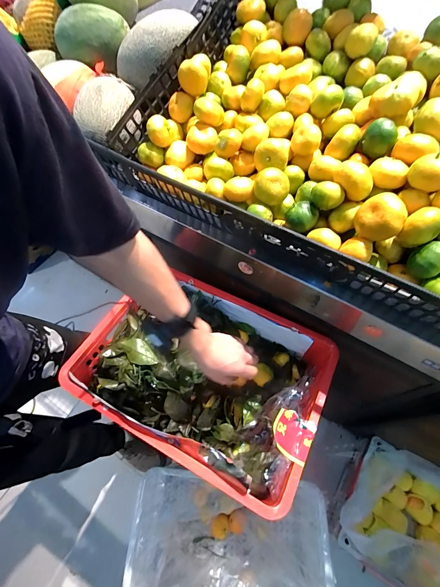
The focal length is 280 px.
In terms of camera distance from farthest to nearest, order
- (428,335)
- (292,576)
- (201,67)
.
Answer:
1. (292,576)
2. (201,67)
3. (428,335)

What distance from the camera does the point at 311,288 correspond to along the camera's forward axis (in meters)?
0.51

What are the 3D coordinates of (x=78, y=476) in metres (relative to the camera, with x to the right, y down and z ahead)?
(-0.558, 0.723, 1.102)

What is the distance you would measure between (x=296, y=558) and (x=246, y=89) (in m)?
1.22

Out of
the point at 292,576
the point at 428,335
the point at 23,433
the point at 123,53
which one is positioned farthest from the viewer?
the point at 292,576

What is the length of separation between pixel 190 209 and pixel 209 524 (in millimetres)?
1071

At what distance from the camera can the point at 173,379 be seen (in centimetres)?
62.9

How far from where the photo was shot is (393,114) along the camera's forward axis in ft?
1.55

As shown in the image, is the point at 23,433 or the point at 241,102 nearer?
the point at 23,433

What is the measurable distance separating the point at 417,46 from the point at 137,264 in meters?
0.67

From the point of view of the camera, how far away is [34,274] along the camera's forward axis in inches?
59.14

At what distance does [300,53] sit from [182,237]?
1.527 ft

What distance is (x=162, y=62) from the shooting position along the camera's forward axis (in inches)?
23.31

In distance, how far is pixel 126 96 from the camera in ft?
2.01

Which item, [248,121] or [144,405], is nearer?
[248,121]

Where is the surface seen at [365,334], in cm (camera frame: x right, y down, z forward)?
(26.9, 7.6, 51.7)

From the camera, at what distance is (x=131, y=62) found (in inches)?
24.48

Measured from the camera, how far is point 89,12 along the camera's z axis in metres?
0.66

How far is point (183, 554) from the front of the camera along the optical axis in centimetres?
93.7

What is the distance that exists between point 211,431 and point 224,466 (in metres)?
0.18

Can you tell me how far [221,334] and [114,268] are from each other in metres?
0.25

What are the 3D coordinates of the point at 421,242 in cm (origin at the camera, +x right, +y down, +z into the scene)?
(28.4, -7.2, 39.5)

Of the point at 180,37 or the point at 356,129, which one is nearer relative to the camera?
the point at 356,129
